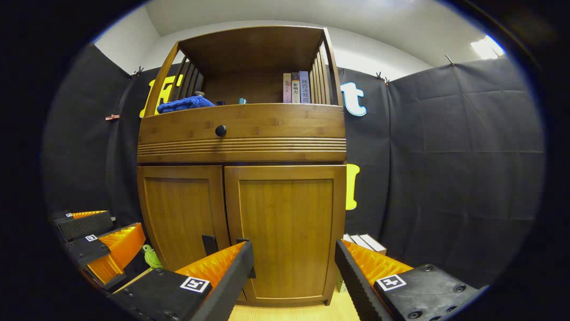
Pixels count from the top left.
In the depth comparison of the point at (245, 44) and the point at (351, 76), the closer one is the point at (245, 44).
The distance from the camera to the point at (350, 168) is 97.2 cm.
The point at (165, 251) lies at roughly 33.9 cm from the camera.
